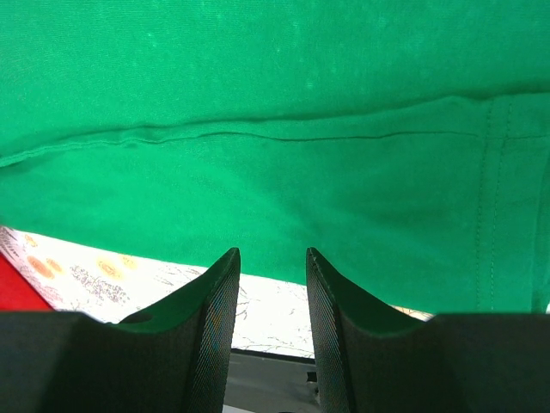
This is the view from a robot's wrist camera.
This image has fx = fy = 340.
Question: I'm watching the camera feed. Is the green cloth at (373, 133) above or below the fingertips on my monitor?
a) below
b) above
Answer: b)

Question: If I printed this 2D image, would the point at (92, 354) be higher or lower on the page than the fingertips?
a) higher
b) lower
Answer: b)

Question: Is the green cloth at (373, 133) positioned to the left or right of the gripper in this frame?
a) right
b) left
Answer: a)

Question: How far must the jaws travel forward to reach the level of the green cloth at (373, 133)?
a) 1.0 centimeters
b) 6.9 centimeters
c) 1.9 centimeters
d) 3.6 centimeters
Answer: d)

